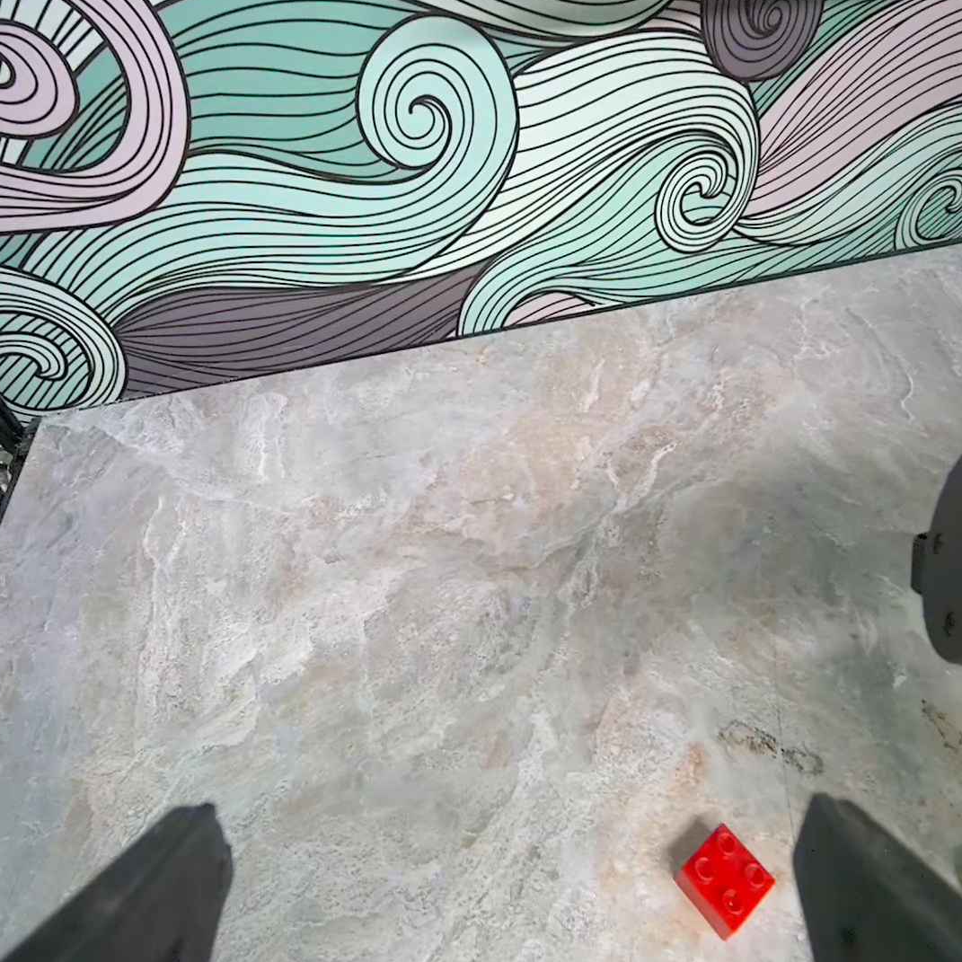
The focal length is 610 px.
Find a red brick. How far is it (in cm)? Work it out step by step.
Location: (726, 878)
Edges: (697, 909), (752, 854)
Span in the image = sqrt((752 - 697)^2 + (909 - 854)^2) = 78 px
Real span ≈ 3.6 cm
Distance from the camera = focal length * real span / span in the image = 610 * 3.6 / 78 = 28.2 cm
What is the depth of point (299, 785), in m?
0.339
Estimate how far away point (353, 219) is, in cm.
55.9
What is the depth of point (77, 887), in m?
0.310
